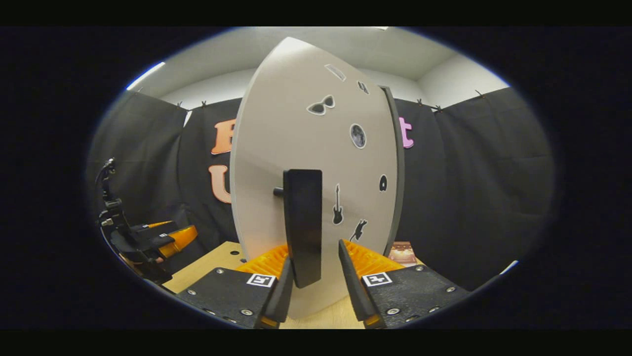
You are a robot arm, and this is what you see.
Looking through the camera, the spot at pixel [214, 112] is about 0.871 meters away.
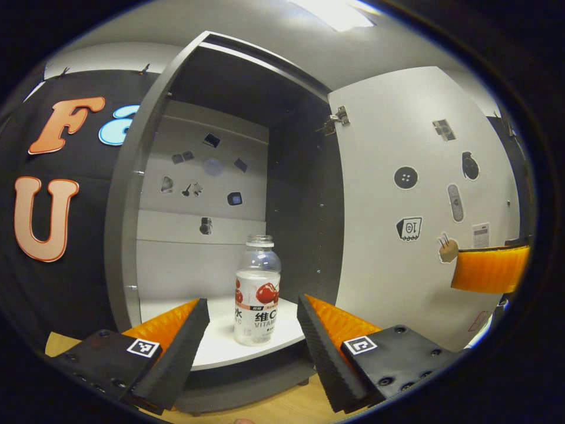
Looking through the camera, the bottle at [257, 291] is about 0.223 meters away.
